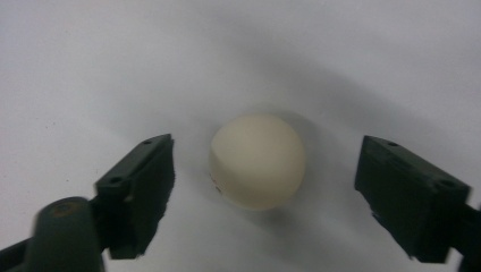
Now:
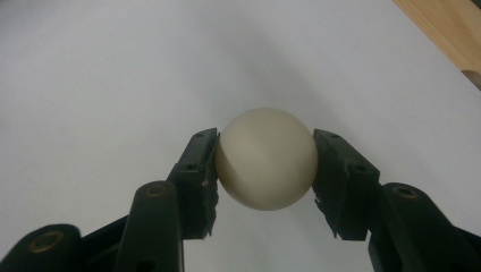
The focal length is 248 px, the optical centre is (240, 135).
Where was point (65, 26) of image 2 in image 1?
out of view
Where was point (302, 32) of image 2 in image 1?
out of view
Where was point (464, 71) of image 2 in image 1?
out of view
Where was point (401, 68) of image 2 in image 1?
out of view
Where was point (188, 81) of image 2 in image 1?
out of view
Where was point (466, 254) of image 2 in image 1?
on the gripper
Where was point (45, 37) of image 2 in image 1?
out of view
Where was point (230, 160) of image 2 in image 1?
moved
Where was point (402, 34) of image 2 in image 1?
out of view
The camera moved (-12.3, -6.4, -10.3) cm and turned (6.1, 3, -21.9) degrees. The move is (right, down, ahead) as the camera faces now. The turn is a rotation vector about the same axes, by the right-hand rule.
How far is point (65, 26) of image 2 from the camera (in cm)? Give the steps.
Same point in image 1: out of view, so can't triangulate
Estimated depth ~ 23.4 cm
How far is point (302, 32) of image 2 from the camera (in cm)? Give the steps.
Same point in image 1: out of view, so can't triangulate
Estimated depth ~ 25.1 cm
